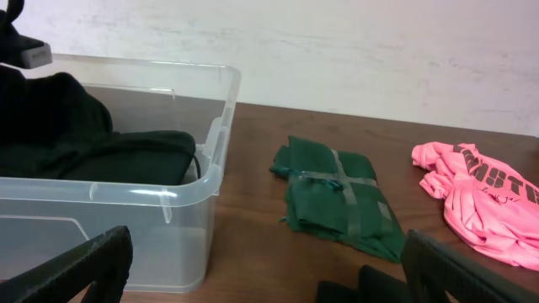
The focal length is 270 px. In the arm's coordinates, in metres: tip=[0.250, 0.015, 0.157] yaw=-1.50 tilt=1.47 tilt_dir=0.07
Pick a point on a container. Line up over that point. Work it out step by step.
Container: at (126, 198)
Where the gripper would land: below the image
Gap right in the image ≈ -0.084 m
Gap up in the image ≈ 0.061 m
Image right, in the arm's axes = (cos(yaw), sin(yaw)) = (cos(-1.50), sin(-1.50)) = (0.071, -0.997)
Image up, in the arm's axes = (-sin(yaw), cos(yaw)) = (0.997, 0.071)
Move = gap right · image right + gap up · image up = -0.084 · (0.071, -0.997) + 0.061 · (0.997, 0.071) = (0.055, 0.088) m
Target = tip + move = (0.250, 0.015) + (0.055, 0.088) = (0.305, 0.103) m
Length of the move = √(0.055² + 0.088²) = 0.104 m
Lined up before moving (within 0.02 m)? 0.104 ≥ 0.02, so no
